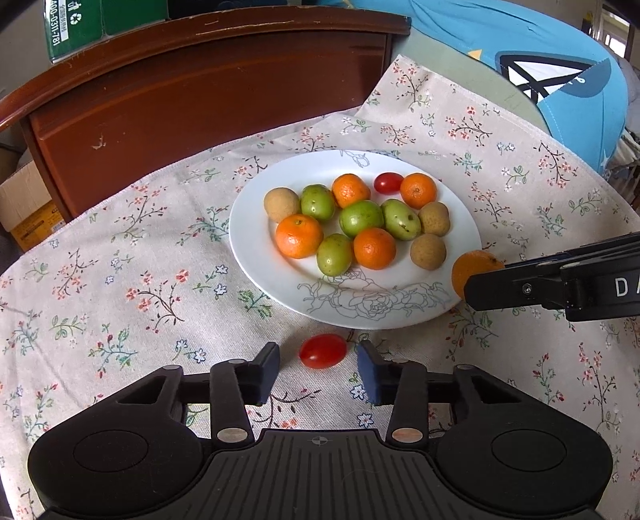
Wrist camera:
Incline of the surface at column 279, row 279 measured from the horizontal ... 14°
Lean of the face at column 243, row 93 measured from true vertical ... 2°
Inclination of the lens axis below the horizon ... 50°
